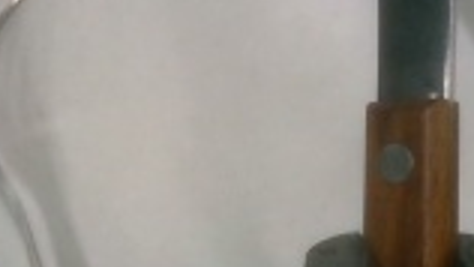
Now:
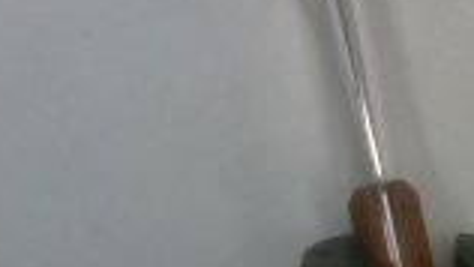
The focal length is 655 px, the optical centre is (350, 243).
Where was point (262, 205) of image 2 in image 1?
out of view
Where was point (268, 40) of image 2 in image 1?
out of view
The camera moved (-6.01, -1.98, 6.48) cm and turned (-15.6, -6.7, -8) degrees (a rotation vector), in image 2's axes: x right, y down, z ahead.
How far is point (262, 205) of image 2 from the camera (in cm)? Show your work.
Match in image 1: out of view, so can't triangulate
Depth ≈ 11.1 cm
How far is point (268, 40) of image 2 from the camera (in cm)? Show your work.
Match in image 1: out of view, so can't triangulate
Depth ≈ 10.9 cm
